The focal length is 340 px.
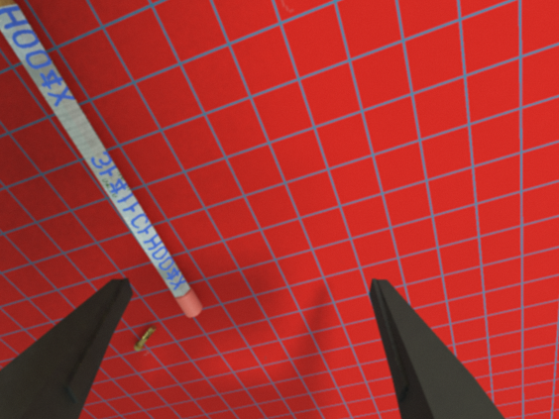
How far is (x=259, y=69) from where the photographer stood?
11.5 cm

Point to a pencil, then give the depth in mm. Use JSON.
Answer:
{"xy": [83, 135], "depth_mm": 121}

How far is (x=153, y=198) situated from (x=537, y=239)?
166mm

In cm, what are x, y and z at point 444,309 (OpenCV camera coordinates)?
(8.4, 5.1, 17.1)

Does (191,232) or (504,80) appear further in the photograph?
(191,232)

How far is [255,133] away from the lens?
12.6cm

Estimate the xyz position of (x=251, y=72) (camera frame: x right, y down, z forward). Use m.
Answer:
(-0.009, -0.046, 0.115)

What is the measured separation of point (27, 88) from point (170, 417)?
0.686 feet

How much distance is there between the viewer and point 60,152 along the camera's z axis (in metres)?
0.133

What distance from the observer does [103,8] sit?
0.351ft

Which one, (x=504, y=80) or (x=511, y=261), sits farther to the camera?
(x=511, y=261)

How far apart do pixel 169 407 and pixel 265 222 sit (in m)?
0.157

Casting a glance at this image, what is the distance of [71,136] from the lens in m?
0.120

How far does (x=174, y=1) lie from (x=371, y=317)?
0.159 meters

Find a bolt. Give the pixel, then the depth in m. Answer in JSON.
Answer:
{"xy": [142, 342], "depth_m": 0.184}

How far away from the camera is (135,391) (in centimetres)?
21.4

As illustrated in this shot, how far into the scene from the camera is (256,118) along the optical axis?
123 mm

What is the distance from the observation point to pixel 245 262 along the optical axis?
0.159m
